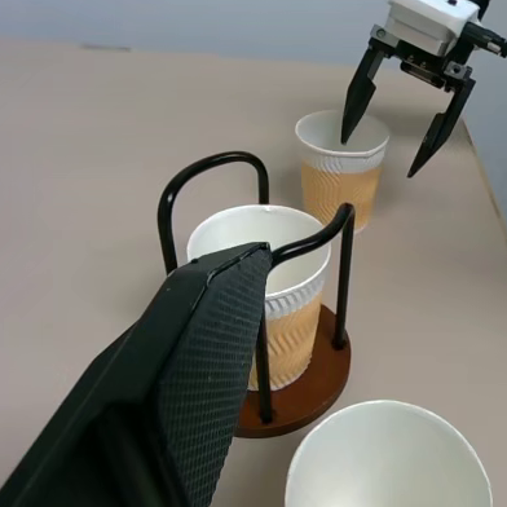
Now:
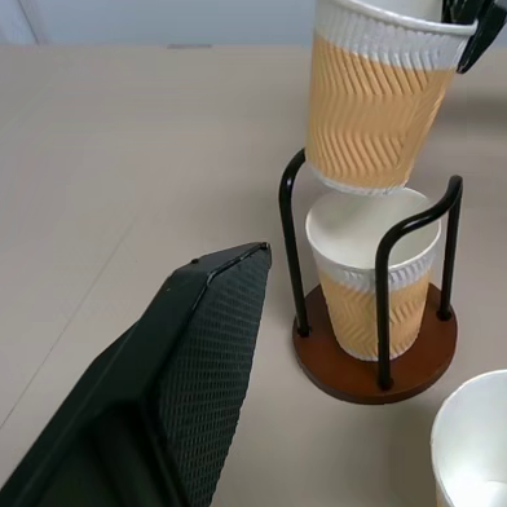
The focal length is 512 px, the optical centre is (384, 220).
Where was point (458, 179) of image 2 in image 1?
[348, 206]
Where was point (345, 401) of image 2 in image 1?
hidden
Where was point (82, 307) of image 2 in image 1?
out of view
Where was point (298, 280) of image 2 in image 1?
hidden
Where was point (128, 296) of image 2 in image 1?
[0, 321]
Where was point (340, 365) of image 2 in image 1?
hidden
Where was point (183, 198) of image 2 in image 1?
[76, 216]
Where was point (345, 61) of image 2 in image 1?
moved
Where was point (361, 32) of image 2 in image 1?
moved
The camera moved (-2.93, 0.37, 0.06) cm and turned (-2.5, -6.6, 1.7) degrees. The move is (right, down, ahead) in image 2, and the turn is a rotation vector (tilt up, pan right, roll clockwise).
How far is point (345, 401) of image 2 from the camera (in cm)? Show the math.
In image 1: hidden, so can't triangulate
Depth ≈ 29.4 cm
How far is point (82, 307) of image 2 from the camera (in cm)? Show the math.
In image 1: out of view, so can't triangulate
Depth ≈ 34.6 cm
